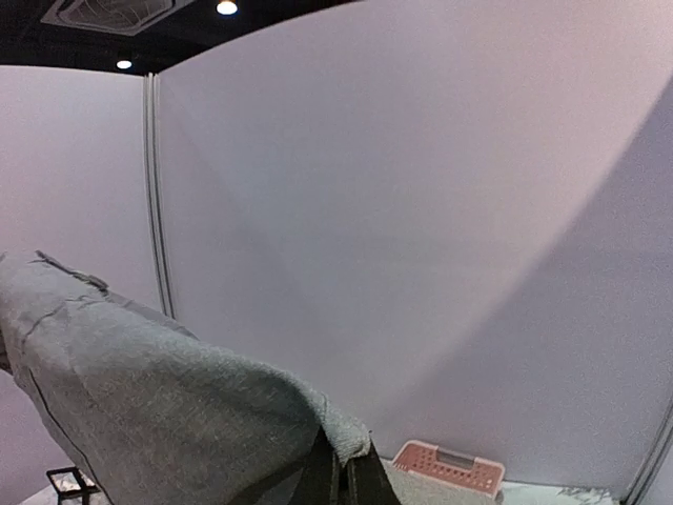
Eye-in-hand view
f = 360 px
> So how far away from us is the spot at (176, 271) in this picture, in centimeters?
88.4 cm.
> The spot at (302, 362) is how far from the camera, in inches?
29.4 in.
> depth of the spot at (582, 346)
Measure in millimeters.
482 mm.
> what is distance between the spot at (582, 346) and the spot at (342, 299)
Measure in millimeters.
441 mm.
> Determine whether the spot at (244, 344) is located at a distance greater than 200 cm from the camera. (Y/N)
N.
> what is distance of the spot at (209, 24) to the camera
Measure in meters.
2.519 m.
